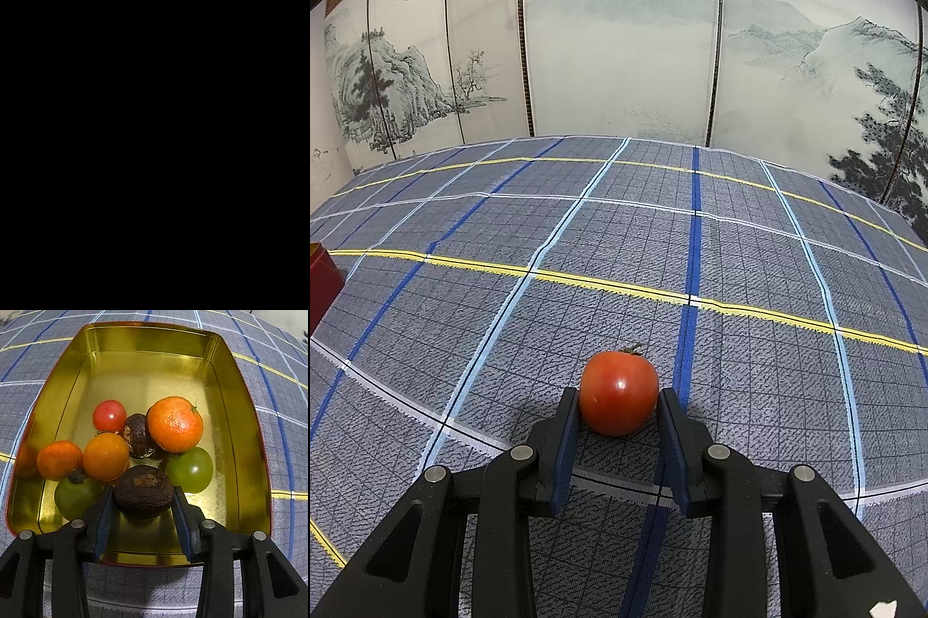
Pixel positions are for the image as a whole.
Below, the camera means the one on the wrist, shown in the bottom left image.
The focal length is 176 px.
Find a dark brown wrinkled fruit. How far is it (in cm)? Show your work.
Position in the image: (143, 492)
Edge pixels: (113, 492), (173, 492)
Span in pixels = 173 − 113 = 60 px
Physical span ≈ 3.7 cm
Depth = focal length × physical span / span in pixels = 176 × 3.7 / 60 = 10.9 cm
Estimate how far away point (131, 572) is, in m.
0.113
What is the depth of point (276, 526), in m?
0.124
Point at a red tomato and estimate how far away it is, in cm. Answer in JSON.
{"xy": [109, 415], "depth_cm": 14.2}
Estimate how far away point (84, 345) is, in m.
0.189
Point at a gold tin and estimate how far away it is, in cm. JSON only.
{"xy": [244, 399], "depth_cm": 13.6}
